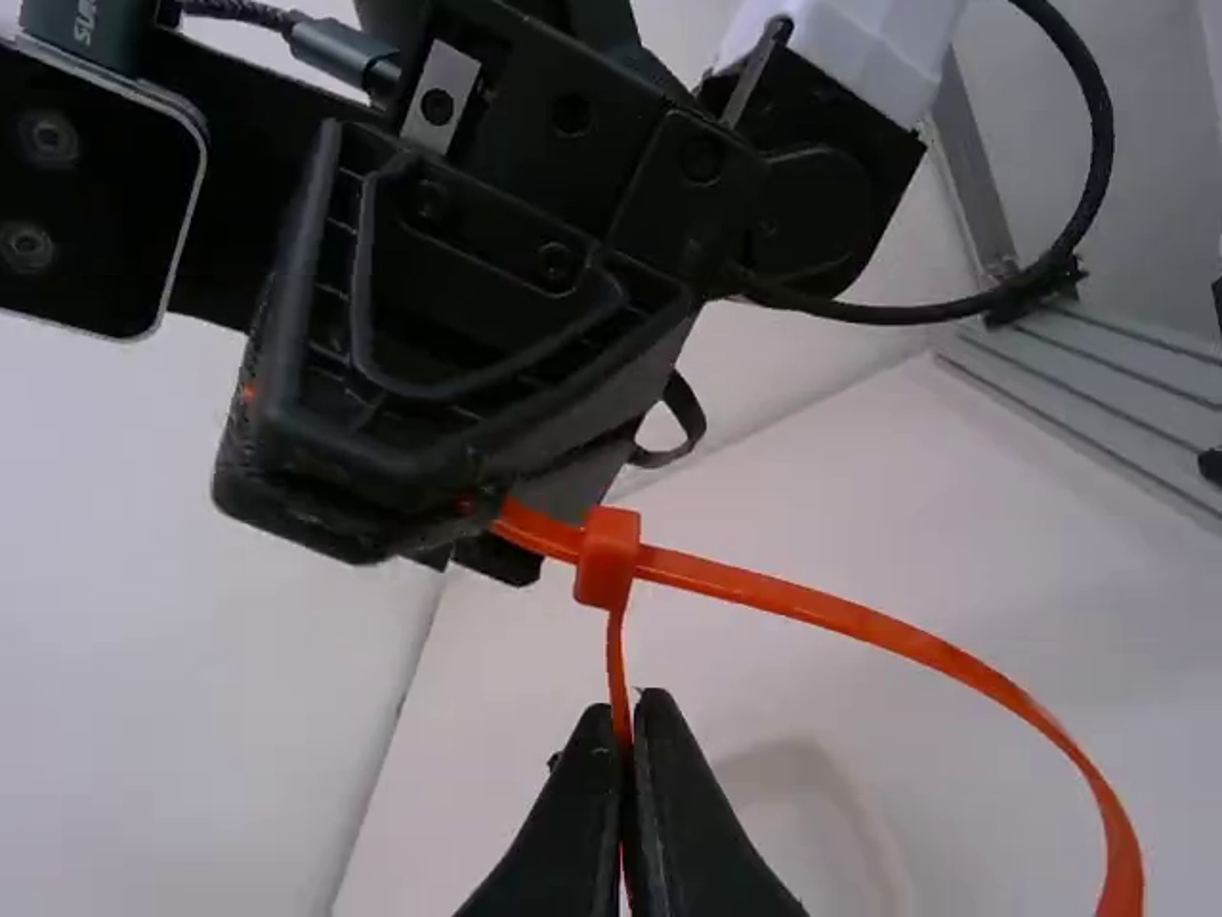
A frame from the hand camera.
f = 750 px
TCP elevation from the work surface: 0.305m.
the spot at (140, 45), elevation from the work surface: 0.418m.
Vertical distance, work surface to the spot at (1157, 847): 0.000m.
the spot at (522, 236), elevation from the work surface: 0.363m.
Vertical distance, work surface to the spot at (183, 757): 0.159m.
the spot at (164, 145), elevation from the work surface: 0.404m.
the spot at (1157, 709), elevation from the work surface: 0.000m.
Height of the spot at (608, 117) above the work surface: 0.373m.
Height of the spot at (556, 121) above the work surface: 0.377m.
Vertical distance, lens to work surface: 0.366m.
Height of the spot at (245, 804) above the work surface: 0.097m.
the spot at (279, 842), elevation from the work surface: 0.056m.
